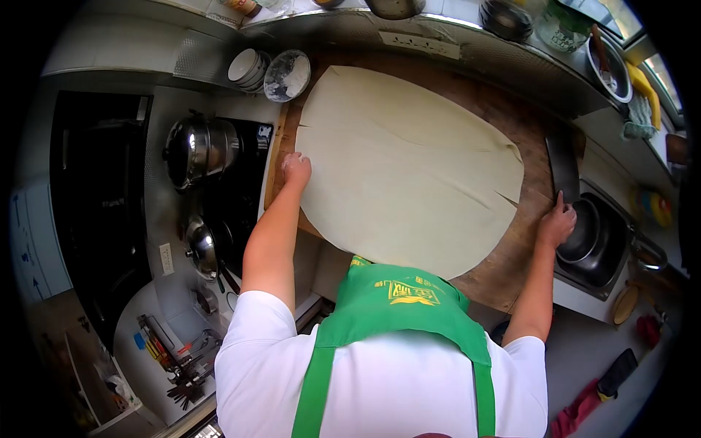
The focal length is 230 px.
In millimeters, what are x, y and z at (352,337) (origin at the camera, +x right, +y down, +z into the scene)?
(-2, 140, 236)

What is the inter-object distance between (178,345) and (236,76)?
4.316 ft

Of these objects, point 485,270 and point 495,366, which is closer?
point 495,366

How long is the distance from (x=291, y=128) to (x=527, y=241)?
0.813 m

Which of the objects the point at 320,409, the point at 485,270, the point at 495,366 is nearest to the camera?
the point at 320,409

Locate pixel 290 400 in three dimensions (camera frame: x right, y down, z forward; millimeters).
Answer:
(-61, 176, 157)

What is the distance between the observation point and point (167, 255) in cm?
92.1

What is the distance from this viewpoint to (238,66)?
0.600 meters

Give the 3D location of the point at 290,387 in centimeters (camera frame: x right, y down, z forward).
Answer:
(-6.3, 17.0, 17.0)

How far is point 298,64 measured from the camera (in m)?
0.604

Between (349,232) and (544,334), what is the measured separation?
1.953 feet

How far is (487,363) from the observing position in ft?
0.674

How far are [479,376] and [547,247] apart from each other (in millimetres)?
393

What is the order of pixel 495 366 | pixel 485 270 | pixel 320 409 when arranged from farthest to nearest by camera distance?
pixel 485 270 > pixel 495 366 > pixel 320 409

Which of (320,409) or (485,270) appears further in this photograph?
(485,270)

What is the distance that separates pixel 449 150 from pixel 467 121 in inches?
3.66

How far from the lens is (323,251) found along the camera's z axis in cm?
175.2

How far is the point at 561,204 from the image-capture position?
396 millimetres

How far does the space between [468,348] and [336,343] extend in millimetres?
168

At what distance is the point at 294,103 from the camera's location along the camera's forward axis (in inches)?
26.39

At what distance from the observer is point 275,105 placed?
783 mm

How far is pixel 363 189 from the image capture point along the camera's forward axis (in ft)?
2.041
